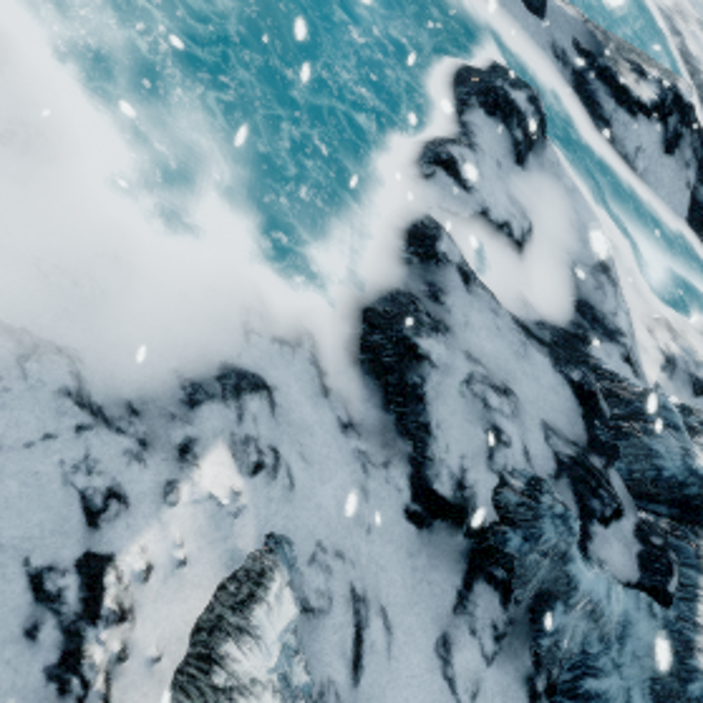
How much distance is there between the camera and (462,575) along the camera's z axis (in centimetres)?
519

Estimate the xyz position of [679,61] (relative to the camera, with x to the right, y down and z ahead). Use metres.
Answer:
(7.51, -6.74, 18.22)

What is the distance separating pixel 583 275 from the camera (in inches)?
340

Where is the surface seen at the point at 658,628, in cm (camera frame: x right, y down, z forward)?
(194, 168, 588)

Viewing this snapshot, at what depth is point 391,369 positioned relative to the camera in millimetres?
5379

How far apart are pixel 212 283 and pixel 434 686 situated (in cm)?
246

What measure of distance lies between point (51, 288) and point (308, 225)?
2.43 meters

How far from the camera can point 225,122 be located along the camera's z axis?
5568 mm

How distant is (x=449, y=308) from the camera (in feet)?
20.1

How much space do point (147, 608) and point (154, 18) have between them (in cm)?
390

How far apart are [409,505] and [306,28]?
13.9 ft

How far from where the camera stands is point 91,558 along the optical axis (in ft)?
11.0

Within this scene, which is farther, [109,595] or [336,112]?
[336,112]

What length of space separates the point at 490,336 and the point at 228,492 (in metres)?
2.92

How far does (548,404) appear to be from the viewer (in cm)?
650

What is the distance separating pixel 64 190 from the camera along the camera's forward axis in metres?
4.09

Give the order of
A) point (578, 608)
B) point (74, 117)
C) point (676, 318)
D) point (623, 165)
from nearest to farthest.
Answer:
point (74, 117) → point (578, 608) → point (676, 318) → point (623, 165)

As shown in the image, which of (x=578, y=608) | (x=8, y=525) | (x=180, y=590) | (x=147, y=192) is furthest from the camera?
(x=578, y=608)

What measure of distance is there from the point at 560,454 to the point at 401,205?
2209 mm

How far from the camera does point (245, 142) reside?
5.68 metres

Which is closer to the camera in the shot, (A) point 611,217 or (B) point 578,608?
(B) point 578,608

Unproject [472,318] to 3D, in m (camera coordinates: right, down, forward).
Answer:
(0.89, -0.30, 6.25)

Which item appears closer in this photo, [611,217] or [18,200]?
[18,200]
